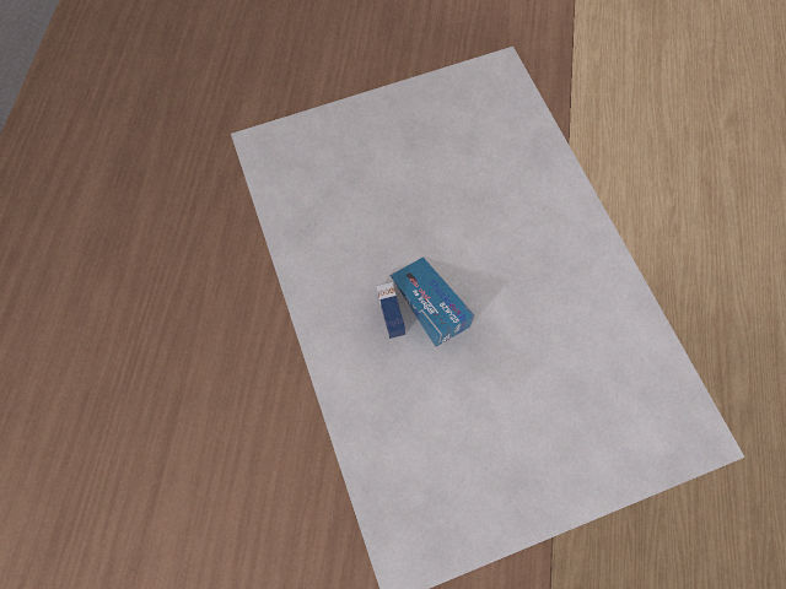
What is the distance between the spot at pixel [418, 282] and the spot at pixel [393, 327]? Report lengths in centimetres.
6.6 cm.
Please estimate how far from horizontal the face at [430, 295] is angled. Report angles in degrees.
24°.
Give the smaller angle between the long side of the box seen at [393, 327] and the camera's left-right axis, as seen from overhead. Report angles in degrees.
75°.
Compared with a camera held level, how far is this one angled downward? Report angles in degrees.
70°.
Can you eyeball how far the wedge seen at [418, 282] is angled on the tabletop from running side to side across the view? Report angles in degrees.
60°.
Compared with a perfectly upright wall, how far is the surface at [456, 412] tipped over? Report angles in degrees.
90°.
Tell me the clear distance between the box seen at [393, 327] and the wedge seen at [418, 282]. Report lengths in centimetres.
0.7 cm.
